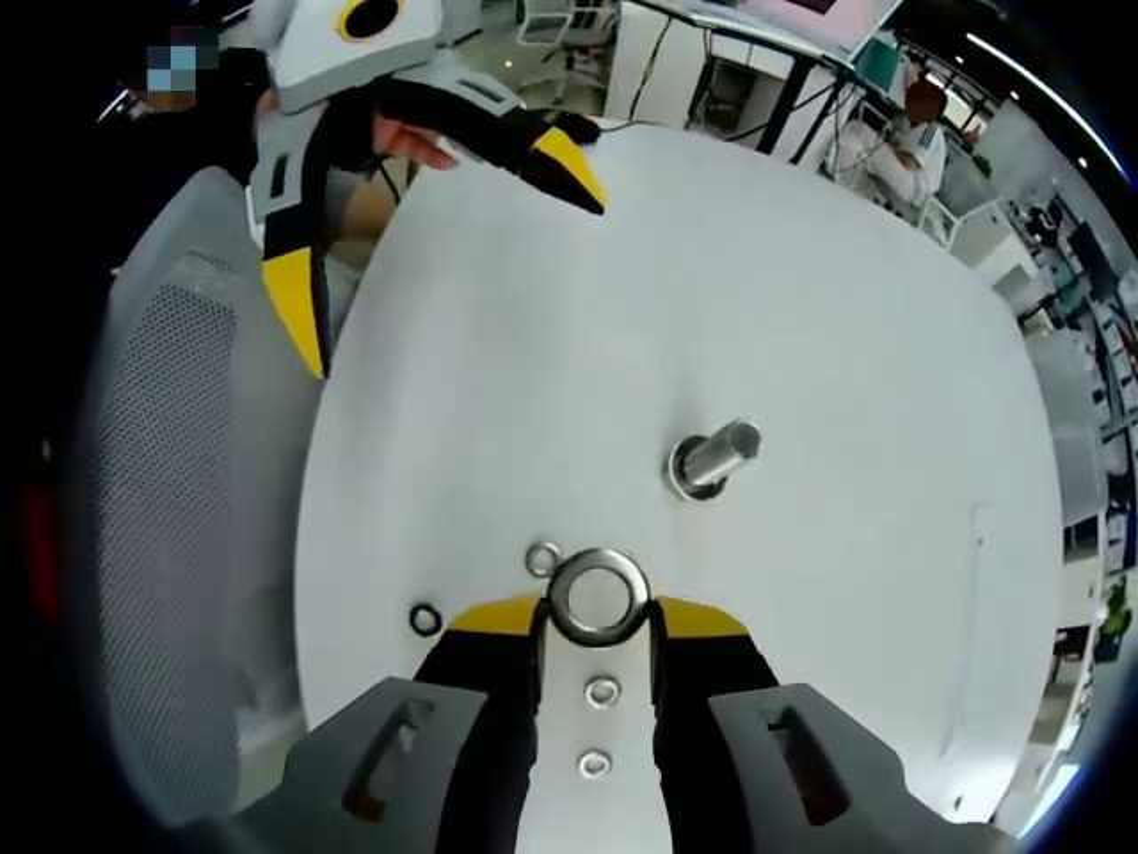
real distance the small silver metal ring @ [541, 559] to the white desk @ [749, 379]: 17 cm.
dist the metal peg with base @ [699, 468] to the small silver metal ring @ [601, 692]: 13 cm.
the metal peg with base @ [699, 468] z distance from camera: 17 cm.
